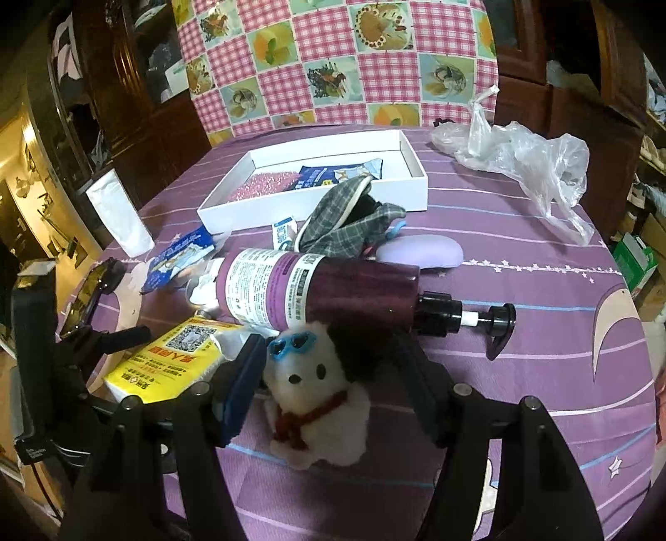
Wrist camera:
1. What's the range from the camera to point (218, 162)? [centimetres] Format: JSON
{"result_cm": 55.5}
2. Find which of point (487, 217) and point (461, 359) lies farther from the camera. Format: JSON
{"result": "point (487, 217)"}
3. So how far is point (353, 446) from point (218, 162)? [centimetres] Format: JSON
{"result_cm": 64.9}
